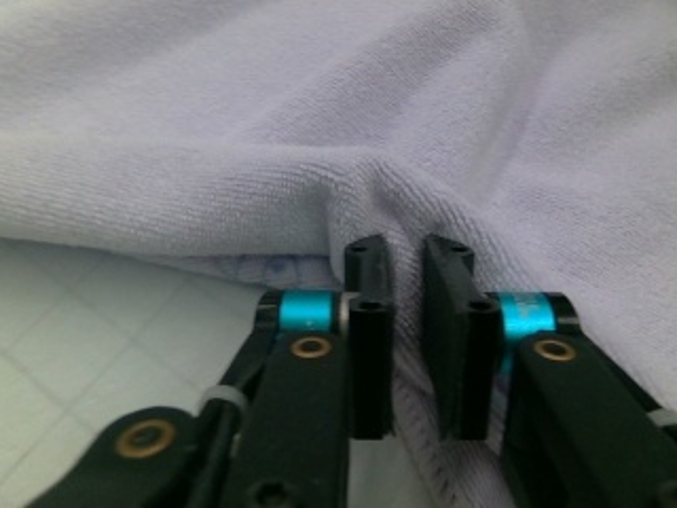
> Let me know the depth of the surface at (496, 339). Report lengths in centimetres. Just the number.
7.5
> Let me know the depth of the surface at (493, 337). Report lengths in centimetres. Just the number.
7.5
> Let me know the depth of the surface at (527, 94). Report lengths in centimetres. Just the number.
15.7
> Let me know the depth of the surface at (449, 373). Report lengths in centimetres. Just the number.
7.9
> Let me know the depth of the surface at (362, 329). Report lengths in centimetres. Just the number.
7.7
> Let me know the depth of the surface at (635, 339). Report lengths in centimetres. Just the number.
9.7
